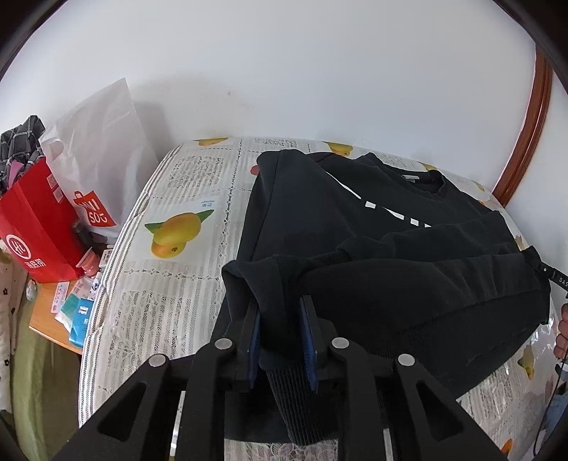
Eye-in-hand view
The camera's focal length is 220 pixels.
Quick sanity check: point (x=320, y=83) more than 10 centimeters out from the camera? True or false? true
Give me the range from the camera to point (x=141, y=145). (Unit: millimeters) 312 millimeters from the camera.
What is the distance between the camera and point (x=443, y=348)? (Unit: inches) Depth: 5.1 inches.
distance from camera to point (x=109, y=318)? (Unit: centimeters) I'd estimate 15.0 centimeters.
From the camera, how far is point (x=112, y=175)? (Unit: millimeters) Estimated at 286 millimeters.
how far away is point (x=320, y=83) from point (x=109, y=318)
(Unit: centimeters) Around 45.1 centimeters, point to point.
